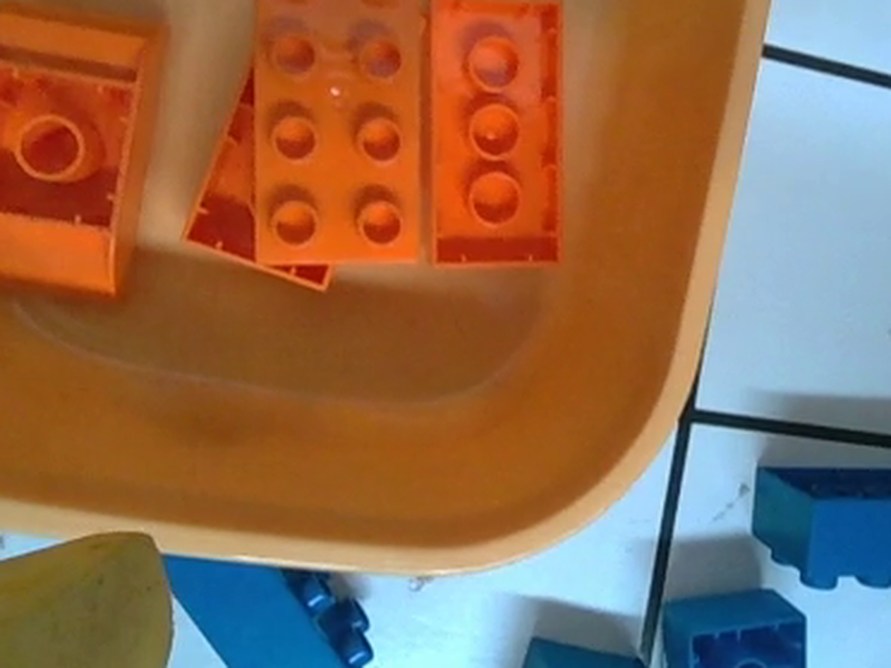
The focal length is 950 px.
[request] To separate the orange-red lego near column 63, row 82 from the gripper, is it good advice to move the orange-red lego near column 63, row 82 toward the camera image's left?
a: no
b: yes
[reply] b
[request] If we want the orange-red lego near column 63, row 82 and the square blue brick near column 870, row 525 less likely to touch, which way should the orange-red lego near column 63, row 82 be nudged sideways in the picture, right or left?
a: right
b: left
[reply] b
